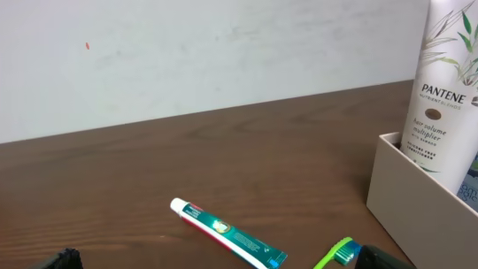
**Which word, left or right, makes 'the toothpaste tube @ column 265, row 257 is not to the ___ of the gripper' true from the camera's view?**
left

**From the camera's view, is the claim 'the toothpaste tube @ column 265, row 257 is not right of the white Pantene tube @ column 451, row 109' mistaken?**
no

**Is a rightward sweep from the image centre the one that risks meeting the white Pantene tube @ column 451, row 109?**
yes

